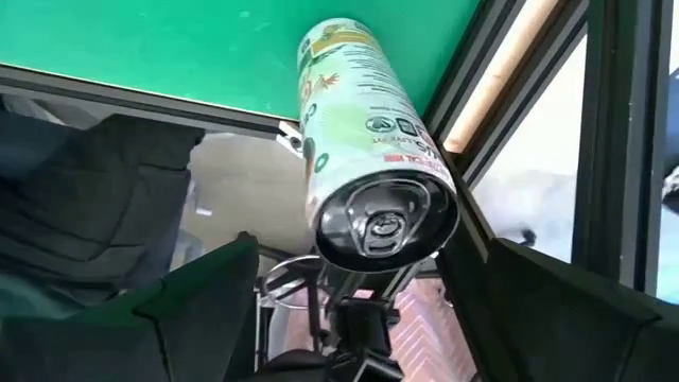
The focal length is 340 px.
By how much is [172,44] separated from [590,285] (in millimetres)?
251

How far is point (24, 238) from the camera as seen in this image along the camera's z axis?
0.492 meters

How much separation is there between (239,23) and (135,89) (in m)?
0.090

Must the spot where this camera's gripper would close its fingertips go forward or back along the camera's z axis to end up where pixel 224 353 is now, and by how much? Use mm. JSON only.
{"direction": "back", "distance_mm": 27}

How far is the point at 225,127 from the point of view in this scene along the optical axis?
0.846 feet

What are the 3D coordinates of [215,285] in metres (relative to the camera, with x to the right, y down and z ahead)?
(-0.029, 0.021, 0.077)

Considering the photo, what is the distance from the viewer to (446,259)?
230 mm

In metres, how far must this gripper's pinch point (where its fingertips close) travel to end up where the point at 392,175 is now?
0.025

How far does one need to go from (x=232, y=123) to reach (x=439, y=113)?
0.514ft

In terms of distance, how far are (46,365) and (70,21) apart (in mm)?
246

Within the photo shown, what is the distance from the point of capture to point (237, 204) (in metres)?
1.439

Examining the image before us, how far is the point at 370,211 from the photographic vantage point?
4.88 inches

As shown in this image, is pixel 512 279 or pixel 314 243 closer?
pixel 512 279

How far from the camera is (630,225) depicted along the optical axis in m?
0.126

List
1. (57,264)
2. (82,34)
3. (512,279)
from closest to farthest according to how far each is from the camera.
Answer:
(512,279) < (82,34) < (57,264)

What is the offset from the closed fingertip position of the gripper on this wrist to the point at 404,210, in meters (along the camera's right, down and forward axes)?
(0.012, -0.012, 0.017)

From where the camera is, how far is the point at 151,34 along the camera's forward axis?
0.217m

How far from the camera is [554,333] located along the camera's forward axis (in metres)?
0.078

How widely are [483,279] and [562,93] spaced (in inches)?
7.11

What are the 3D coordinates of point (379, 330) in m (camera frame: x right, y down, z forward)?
(0.044, 0.171, 0.425)

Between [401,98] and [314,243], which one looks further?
[401,98]

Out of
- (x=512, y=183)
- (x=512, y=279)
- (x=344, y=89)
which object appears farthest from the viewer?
(x=512, y=183)

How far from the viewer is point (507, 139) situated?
28.3 centimetres

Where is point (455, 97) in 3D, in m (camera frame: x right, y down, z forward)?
(0.083, -0.071, 0.256)

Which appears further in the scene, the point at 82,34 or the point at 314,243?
the point at 82,34

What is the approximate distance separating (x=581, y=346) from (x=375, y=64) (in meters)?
0.144

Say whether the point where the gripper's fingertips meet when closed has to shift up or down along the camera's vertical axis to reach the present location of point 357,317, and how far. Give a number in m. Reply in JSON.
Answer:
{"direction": "down", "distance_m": 0.139}
